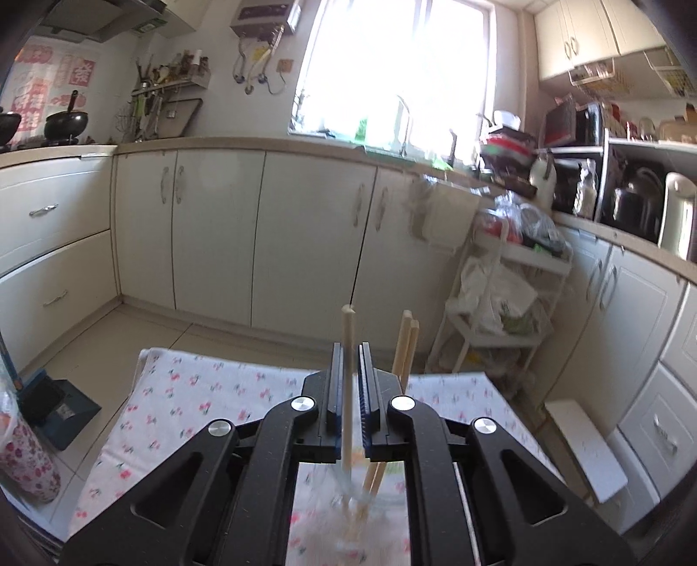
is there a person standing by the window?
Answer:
no, nobody's there
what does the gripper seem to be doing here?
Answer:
picking up or placing a chopstick-like stick
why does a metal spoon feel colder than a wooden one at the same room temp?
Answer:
Metal conducts heat away from your hand faster than wood does.
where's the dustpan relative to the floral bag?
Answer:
The dustpan is on the floor right next to the floral bag.
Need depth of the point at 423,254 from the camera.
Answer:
The estimated depth of the point at 423,254 from the camera is 903 millimeters.
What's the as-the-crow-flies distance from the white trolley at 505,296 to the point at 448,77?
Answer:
As the crow flies, the white trolley at 505,296 to the point at 448,77 is 1371 millimeters.
